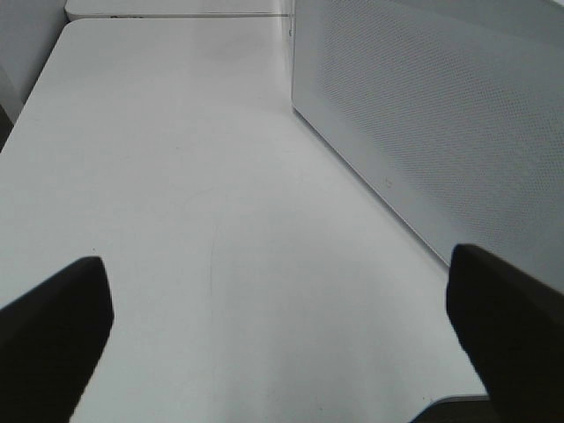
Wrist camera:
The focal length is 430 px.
How far are the spot at [231, 277] and the spot at [107, 332] from each other? Report lengths in cm. Number only.
27.6
How far are the spot at [152, 43] and the spot at [387, 200] from each other? Report lengths in cm. Number only.
42.5
How far are the spot at [237, 209] and the spot at [102, 99] from each other? Report lengths in cm. Number only.
25.8
Is the spot at [231, 277] in excess of 94 cm from the lens?
no
